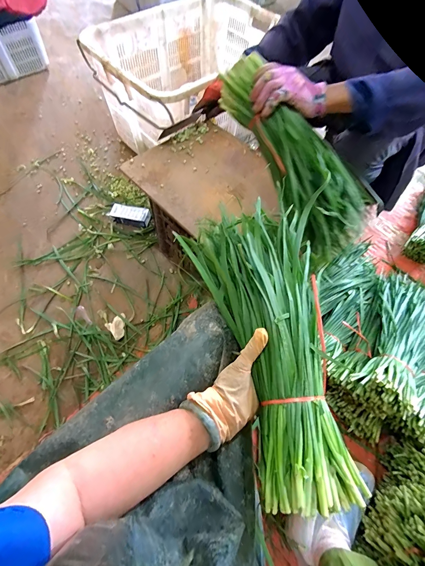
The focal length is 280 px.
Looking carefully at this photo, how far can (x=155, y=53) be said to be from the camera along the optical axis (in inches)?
45.50

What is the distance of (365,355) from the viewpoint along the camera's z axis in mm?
717

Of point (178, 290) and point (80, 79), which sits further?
point (80, 79)

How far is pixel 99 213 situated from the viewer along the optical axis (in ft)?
3.39

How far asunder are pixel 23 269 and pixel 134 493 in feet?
2.79

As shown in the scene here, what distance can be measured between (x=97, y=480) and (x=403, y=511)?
0.60 metres

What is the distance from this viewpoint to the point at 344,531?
0.58 m

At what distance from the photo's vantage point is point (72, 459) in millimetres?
308

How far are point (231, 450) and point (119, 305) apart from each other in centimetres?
61.7

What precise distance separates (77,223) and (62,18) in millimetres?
1714

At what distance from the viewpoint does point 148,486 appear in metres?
0.31

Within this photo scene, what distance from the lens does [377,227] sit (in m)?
1.06

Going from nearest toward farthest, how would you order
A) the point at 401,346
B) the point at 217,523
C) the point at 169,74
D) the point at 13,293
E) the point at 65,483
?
the point at 65,483
the point at 217,523
the point at 401,346
the point at 13,293
the point at 169,74

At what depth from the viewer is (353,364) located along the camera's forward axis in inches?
28.01

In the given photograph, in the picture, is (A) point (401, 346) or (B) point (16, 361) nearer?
(A) point (401, 346)

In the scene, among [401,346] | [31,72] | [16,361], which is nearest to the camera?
[401,346]

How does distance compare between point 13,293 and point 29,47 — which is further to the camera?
point 29,47

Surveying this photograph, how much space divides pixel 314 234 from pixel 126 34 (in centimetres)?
108.7

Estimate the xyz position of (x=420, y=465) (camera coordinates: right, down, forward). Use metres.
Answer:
(0.456, 0.400, 0.615)

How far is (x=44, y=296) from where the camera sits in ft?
2.86

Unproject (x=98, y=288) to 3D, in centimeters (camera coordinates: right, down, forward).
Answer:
(-36.5, 1.6, 89.8)

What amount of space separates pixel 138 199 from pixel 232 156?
17.45 inches

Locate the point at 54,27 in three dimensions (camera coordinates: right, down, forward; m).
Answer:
(-0.986, -1.595, 1.752)
